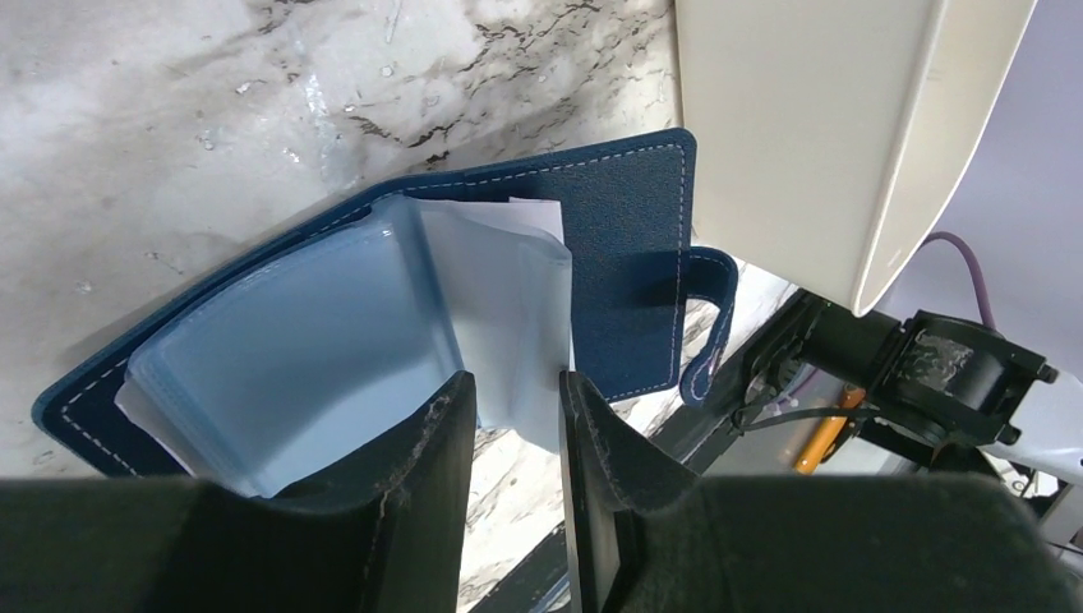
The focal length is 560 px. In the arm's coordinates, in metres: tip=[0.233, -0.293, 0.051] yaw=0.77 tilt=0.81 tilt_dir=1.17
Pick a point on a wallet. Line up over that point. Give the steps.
Wallet: at (618, 181)
Going straight down, the gripper lands at: (516, 380)
Offset right in the picture ≈ 0.036 m
Offset up in the picture ≈ 0.047 m
Picture right, in the arm's axes = (cos(yaw), sin(yaw)) = (cos(0.77), sin(0.77)) = (0.718, 0.696)
Picture up, in the arm's axes = (-sin(yaw), cos(yaw)) = (-0.696, 0.718)
Move = offset right × picture right + offset up × picture up = 0.036 × (0.718, 0.696) + 0.047 × (-0.696, 0.718) = (-0.007, 0.059) m
New position = tip + move = (0.233, -0.293) + (-0.007, 0.059) = (0.226, -0.234) m
Length of the move = √((-0.007)² + 0.059²) = 0.059 m
Already lined up (within 0.02 m)? 0.059 ≥ 0.02, so no
